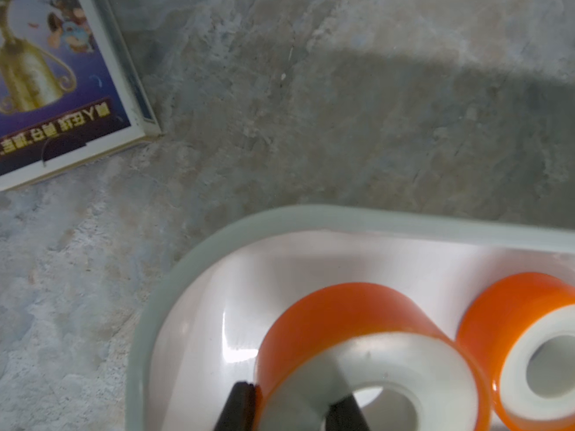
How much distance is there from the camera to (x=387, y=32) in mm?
131

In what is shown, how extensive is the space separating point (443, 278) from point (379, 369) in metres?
0.091

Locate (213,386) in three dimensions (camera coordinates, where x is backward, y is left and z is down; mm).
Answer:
(-152, 39, 85)

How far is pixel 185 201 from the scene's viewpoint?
0.137m

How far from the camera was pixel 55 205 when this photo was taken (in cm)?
13.3

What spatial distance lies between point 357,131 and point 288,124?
0.105 ft

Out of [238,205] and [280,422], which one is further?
[238,205]

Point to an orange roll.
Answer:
(353, 315)

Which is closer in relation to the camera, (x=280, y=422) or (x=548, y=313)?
(x=280, y=422)

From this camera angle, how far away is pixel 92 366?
0.148 meters

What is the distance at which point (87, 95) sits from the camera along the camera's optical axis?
0.110 metres

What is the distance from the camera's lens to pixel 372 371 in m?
0.074

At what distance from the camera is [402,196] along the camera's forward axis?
0.141 m

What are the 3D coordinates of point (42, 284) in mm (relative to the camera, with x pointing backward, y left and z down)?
(-139, 116, 31)

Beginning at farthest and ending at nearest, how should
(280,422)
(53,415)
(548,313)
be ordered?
(53,415) → (548,313) → (280,422)

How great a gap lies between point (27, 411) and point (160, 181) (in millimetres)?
136

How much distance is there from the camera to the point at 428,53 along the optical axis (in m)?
0.134

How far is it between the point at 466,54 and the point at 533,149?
5.5 centimetres
